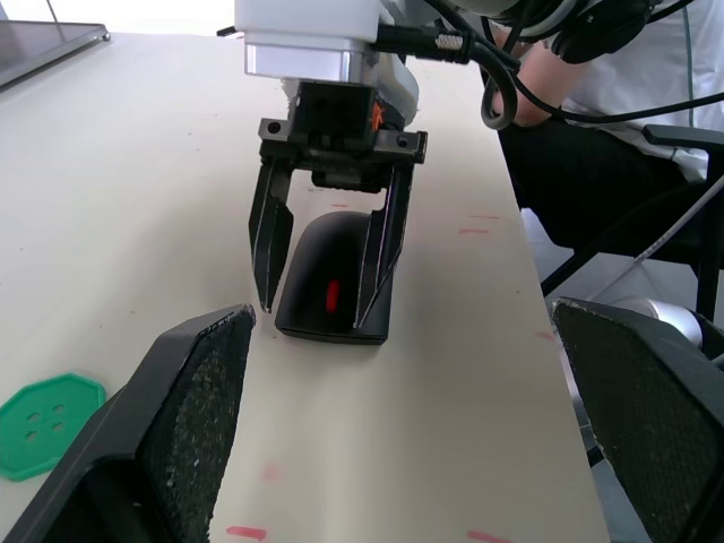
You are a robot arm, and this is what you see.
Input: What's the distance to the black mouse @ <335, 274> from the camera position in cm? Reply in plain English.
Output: Somewhere near 25.3 centimeters.
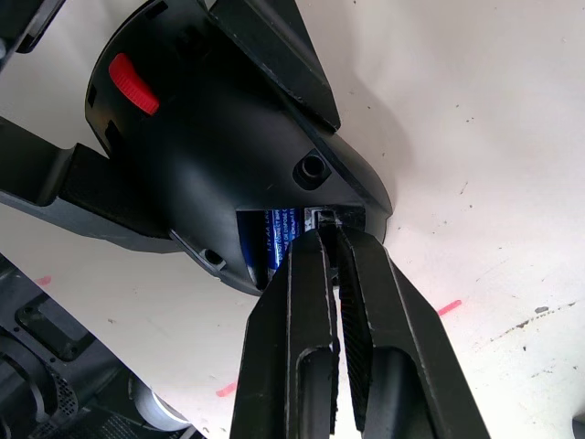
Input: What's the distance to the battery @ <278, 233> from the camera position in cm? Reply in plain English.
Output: Somewhere near 11.6 centimeters.
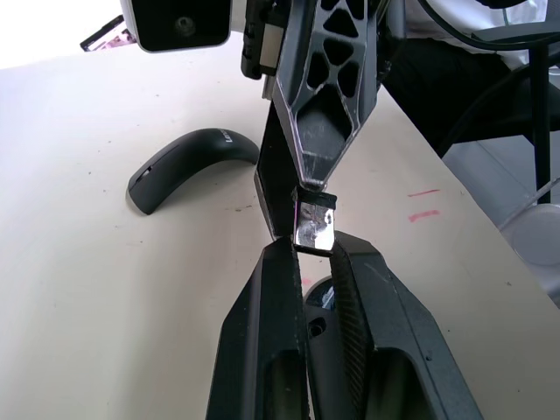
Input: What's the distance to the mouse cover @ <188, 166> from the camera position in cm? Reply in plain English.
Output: Somewhere near 27.0 centimeters.
